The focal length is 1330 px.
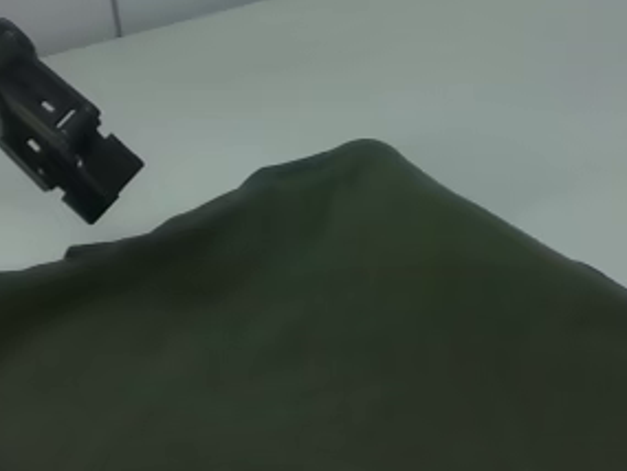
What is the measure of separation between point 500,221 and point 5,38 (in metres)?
0.219

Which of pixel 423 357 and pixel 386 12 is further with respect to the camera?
pixel 386 12

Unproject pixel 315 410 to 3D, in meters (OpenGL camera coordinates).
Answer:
(0.001, -0.060, -0.463)

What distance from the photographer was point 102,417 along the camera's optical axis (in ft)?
1.562

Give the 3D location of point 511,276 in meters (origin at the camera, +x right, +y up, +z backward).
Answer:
(0.078, -0.016, -0.526)

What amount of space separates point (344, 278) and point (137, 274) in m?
0.092

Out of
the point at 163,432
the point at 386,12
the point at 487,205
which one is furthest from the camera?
the point at 386,12

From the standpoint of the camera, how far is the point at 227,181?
0.659 metres

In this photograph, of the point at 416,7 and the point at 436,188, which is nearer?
the point at 436,188

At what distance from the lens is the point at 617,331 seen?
48.0 centimetres

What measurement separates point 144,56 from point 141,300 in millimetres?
341

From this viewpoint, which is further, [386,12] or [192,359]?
[386,12]

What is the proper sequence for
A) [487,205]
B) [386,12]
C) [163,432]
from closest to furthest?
[163,432] → [487,205] → [386,12]

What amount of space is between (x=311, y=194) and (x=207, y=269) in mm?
78

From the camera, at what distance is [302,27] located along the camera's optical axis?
88.0 cm

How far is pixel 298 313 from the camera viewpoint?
0.529 meters

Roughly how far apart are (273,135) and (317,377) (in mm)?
247

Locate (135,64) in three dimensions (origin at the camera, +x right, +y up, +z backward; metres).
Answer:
(-0.114, 0.109, -0.847)

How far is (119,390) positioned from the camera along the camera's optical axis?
492mm

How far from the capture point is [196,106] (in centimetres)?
76.4

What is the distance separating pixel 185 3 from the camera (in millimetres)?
935

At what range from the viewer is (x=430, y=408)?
45.3cm

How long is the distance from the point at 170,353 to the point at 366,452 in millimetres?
109
